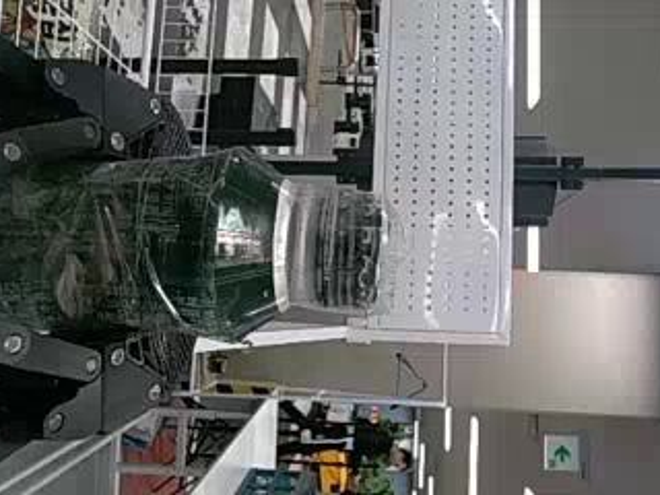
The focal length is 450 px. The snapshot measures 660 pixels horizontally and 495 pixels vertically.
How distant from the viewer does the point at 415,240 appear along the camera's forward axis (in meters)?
0.580

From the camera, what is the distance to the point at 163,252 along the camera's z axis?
0.384ft

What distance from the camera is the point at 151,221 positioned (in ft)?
0.387

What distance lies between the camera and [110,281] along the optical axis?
124mm

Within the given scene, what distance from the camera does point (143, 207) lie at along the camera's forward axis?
11.9 cm

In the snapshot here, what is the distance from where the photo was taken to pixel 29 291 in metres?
0.130

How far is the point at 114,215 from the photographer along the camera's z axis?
122mm
